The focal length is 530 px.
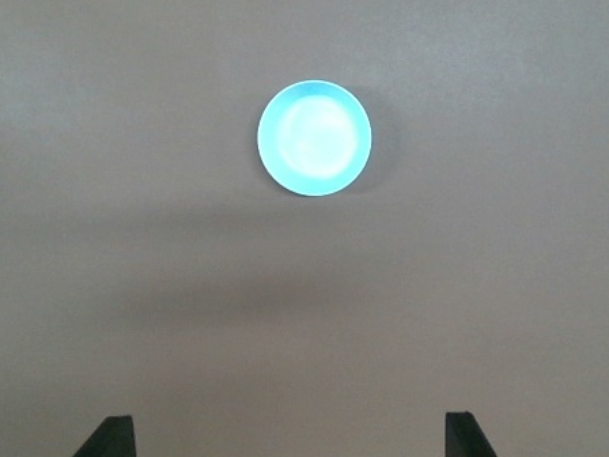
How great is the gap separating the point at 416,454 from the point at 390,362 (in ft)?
0.42

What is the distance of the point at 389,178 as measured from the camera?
59.3 centimetres

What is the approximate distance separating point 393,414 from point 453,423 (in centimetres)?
53.7

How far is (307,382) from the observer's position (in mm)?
649

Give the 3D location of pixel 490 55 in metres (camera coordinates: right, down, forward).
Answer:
(0.199, -0.186, 0.556)

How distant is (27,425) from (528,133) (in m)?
0.72

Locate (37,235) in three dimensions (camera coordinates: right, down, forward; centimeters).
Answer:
(-32.4, 0.9, 65.0)

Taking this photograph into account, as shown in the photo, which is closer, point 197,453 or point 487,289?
point 487,289

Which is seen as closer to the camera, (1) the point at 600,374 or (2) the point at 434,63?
(2) the point at 434,63

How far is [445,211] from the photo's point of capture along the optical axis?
59.2 centimetres

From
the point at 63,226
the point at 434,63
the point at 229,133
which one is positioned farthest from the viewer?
the point at 63,226

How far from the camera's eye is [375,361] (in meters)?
0.63

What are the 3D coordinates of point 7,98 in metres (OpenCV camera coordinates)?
(-0.345, -0.151, 0.621)

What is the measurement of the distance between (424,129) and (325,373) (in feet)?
1.03

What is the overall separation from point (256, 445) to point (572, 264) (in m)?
0.45

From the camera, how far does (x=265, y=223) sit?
617 mm

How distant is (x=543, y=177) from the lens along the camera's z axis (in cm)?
57.3

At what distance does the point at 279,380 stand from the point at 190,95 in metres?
0.35

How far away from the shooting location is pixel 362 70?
57.3cm

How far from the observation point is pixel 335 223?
0.61 meters

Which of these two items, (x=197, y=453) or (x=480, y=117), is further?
(x=197, y=453)

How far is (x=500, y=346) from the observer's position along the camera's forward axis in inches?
24.19

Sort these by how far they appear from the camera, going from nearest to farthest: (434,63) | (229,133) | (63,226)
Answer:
(434,63) < (229,133) < (63,226)
